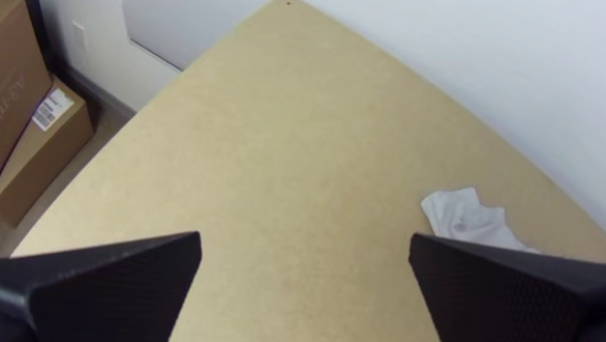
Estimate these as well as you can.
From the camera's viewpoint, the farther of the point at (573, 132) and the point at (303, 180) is the point at (573, 132).
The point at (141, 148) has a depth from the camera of 35.8 cm.
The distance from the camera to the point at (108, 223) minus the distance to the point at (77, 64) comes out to -83.7 cm.
